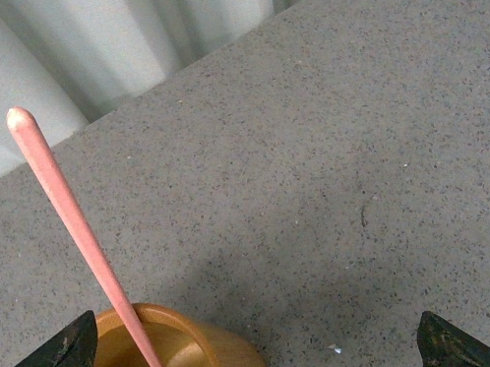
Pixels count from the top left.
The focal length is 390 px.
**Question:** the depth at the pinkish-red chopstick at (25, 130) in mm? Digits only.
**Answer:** 113

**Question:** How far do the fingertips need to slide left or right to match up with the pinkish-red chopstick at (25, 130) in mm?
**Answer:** left 64

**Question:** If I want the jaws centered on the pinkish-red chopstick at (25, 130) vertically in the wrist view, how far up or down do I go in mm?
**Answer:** up 39

